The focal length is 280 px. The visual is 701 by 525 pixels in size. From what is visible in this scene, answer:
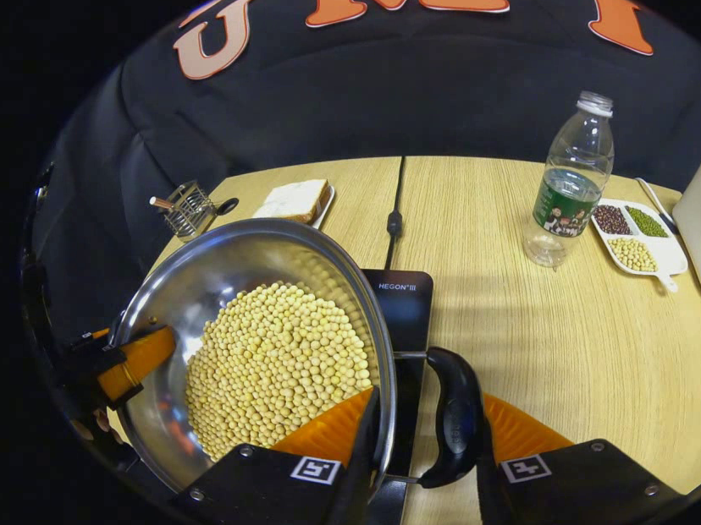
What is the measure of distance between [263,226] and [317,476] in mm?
190

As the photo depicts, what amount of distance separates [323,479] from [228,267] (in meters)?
0.221

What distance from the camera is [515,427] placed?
0.078m

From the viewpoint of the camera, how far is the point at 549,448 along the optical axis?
2.28 inches

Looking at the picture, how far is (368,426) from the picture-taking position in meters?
0.097

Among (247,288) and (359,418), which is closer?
(359,418)

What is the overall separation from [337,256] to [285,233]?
0.180ft

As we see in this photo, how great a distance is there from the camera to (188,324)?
0.810 ft

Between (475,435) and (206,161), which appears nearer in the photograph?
(475,435)

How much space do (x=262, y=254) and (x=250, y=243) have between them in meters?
0.015

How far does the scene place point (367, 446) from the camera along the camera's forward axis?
3.40 inches

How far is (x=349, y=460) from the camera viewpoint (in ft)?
0.248

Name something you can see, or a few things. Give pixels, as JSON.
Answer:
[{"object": "black cooktop", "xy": [402, 303]}, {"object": "clear bottle", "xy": [569, 185]}]

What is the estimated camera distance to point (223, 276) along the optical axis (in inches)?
9.78

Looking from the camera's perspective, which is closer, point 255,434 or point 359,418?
point 359,418

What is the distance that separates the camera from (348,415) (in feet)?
0.351

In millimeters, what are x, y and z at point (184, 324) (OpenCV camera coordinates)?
(-177, 63, 245)

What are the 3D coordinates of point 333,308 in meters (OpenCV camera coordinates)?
(-0.014, 0.039, 0.210)
